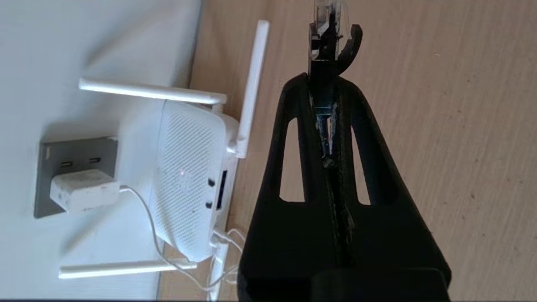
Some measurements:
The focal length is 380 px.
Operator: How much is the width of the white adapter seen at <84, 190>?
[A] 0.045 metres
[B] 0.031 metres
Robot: A
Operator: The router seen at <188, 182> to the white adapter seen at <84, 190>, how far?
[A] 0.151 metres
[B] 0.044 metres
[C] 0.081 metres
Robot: A
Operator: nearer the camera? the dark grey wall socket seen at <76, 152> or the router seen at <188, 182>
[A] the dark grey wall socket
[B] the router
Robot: A
